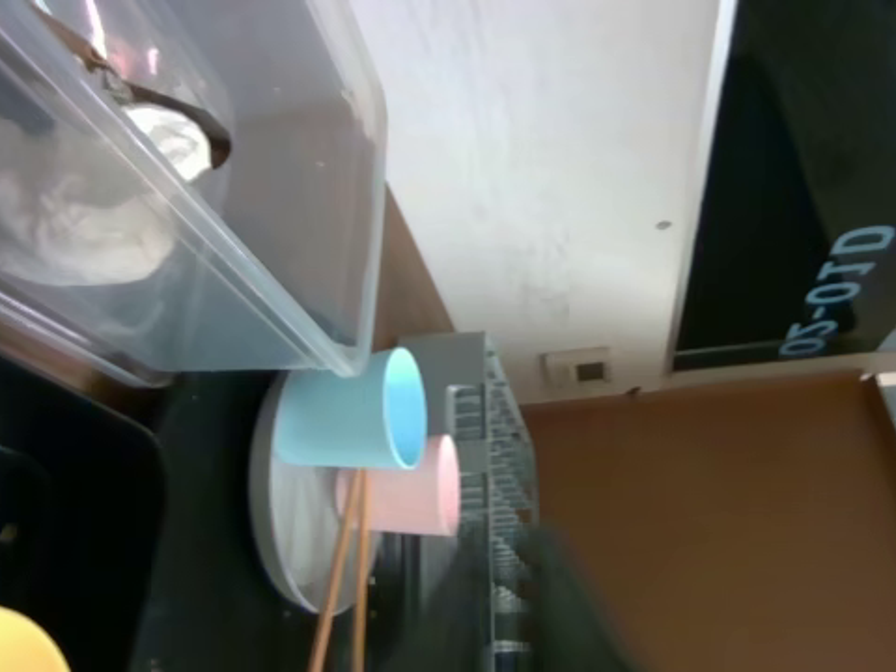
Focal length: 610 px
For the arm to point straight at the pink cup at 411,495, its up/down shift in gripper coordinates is 9 inches down.
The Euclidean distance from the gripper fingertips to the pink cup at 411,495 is 14 inches.
